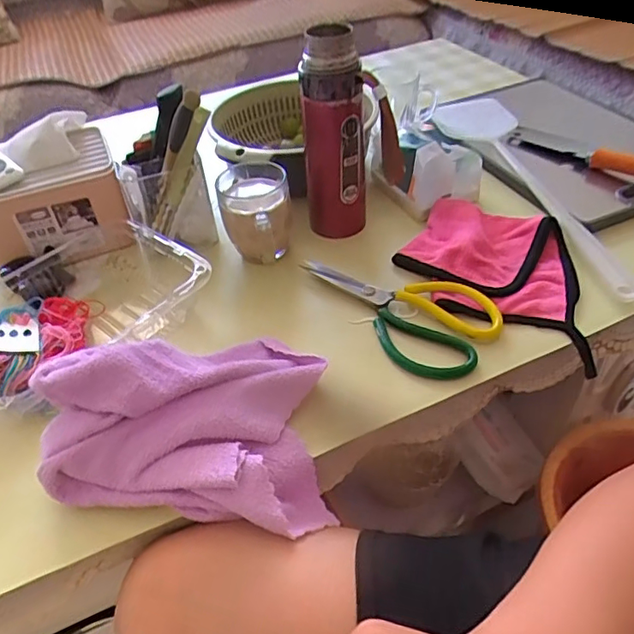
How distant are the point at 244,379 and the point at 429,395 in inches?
6.25

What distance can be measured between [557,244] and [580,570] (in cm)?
38.3

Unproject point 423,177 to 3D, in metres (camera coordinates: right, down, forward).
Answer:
(0.123, -0.161, 0.607)

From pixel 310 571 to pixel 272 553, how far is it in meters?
0.03

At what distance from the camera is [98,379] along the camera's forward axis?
38.4cm

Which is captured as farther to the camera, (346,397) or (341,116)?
(341,116)

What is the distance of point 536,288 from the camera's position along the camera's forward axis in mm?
524

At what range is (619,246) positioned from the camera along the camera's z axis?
0.59 metres

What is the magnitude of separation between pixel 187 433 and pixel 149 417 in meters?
0.03

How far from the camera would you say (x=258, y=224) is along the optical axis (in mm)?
532

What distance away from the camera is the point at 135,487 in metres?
0.38

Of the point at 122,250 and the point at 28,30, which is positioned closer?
the point at 122,250

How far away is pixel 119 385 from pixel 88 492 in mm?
83

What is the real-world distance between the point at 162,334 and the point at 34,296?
0.14 m

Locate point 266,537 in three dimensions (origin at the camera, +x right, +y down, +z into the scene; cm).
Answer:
(-3.6, 15.8, 37.7)

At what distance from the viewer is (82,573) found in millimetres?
400

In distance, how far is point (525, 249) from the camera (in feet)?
1.83

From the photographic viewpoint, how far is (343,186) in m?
0.57

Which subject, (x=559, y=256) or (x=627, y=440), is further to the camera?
(x=627, y=440)

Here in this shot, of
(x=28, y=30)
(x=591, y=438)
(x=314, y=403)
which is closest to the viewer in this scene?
(x=314, y=403)

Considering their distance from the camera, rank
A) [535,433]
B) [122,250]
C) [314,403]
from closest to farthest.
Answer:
[314,403]
[122,250]
[535,433]

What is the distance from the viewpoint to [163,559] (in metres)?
0.37

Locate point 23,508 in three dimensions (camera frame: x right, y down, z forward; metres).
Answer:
(-0.224, 0.146, 0.401)
